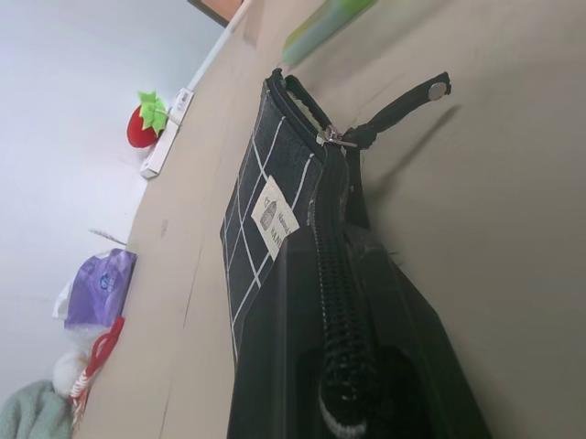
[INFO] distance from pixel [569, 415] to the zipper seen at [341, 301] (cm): 5.9
